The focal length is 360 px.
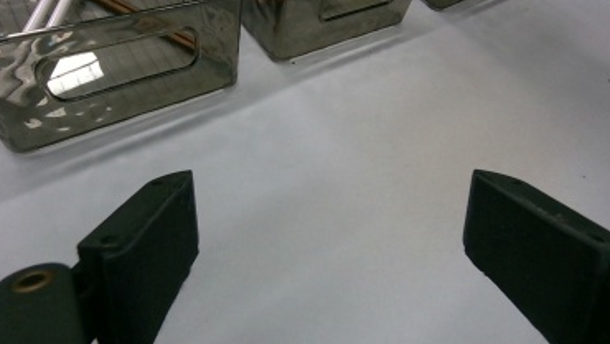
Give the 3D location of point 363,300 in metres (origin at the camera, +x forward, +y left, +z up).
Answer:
(0.202, -0.033, -0.072)

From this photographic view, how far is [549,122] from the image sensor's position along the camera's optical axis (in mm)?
312

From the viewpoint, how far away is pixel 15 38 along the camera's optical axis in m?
0.157

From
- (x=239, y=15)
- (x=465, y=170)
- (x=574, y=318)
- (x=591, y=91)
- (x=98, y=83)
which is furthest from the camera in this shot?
(x=591, y=91)

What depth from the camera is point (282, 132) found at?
253mm

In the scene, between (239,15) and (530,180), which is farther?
(530,180)

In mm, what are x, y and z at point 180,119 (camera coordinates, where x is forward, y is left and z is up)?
(244, 85, 36)

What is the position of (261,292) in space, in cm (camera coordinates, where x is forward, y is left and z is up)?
(19.4, 2.4, -6.5)

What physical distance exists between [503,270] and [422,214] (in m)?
0.157

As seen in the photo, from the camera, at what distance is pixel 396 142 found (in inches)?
10.54

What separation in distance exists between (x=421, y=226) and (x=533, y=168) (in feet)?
0.388

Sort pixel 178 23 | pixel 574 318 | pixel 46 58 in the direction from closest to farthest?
pixel 574 318
pixel 46 58
pixel 178 23

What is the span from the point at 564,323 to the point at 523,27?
16.35 inches

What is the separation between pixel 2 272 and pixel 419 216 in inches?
9.24

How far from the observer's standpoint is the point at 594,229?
0.219 feet

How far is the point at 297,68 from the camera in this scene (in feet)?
0.952

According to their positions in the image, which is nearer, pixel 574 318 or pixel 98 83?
pixel 574 318

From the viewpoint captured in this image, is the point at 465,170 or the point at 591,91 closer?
the point at 465,170

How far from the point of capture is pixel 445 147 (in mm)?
274

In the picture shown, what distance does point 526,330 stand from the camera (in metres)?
0.210

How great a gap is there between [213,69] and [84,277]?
198mm

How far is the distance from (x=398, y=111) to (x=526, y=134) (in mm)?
113

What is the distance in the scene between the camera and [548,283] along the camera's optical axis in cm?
7.3
